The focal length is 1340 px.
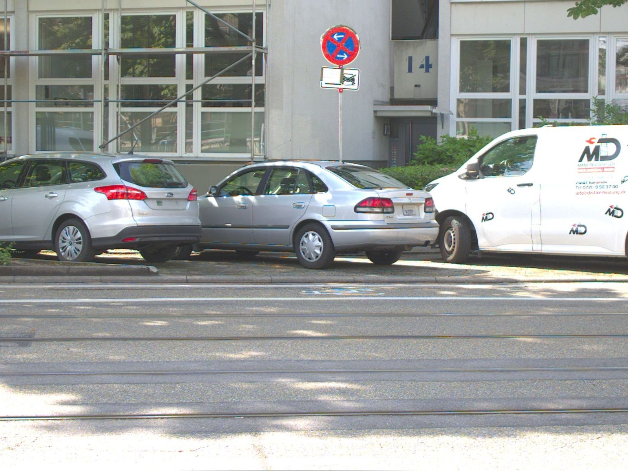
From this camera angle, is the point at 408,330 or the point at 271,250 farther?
the point at 271,250

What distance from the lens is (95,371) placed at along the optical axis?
9.12 meters

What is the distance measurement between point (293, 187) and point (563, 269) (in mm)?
3812

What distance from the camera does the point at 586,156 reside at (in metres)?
17.7

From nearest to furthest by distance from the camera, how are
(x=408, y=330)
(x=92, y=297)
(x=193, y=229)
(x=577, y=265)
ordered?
1. (x=408, y=330)
2. (x=92, y=297)
3. (x=193, y=229)
4. (x=577, y=265)

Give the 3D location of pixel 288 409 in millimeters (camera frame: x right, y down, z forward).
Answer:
(-152, 1022, 7943)

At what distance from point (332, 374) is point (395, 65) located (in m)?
23.8

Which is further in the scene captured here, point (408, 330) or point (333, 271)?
point (333, 271)

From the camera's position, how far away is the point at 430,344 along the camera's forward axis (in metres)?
10.6

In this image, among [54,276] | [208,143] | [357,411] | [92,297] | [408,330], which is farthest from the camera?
[208,143]

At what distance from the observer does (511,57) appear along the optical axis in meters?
36.7

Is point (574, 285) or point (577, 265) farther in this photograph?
point (577, 265)

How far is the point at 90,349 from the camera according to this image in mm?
9951

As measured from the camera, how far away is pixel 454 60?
31.6 metres

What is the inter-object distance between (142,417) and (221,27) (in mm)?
23835

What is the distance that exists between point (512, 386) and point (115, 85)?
18.1 metres

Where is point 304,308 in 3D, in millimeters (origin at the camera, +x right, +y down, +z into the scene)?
(-89, 693, 12845)

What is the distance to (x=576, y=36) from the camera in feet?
101

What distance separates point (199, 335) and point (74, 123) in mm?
17185

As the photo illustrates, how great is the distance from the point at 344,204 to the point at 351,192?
0.19 meters

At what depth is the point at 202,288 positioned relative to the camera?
1506 centimetres

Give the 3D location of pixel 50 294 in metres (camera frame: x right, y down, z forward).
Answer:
(-2.80, 0.62, 14.22)

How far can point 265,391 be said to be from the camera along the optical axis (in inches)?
334
